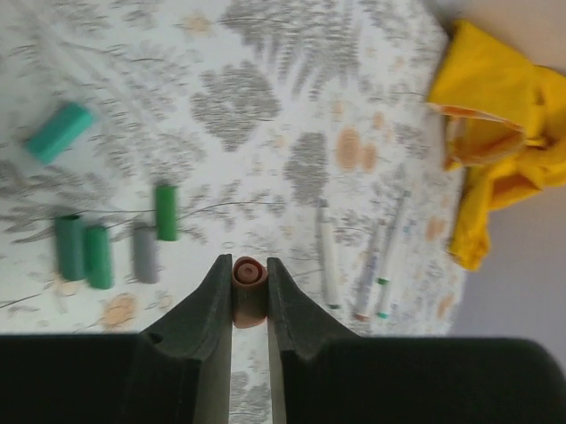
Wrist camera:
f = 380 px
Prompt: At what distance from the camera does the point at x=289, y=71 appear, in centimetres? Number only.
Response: 27.7

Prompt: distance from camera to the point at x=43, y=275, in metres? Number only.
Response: 0.171

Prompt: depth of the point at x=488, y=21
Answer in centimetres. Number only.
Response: 49.4

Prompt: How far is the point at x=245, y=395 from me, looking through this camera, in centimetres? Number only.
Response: 30.0

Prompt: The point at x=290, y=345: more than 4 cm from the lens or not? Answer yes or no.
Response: yes

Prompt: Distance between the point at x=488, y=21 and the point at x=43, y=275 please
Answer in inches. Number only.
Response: 22.0

